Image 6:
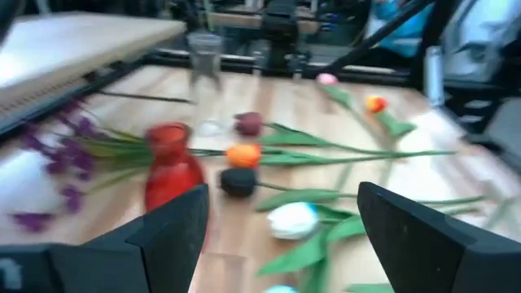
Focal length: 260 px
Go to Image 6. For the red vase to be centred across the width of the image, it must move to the right.
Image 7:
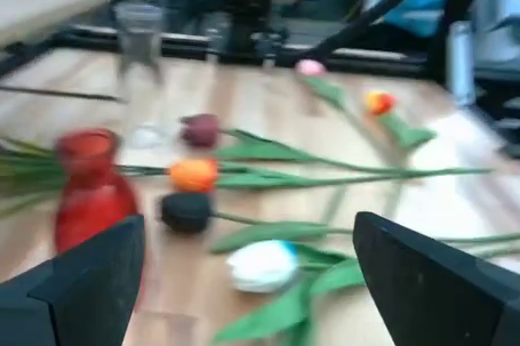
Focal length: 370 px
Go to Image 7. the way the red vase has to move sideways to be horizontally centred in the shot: right.
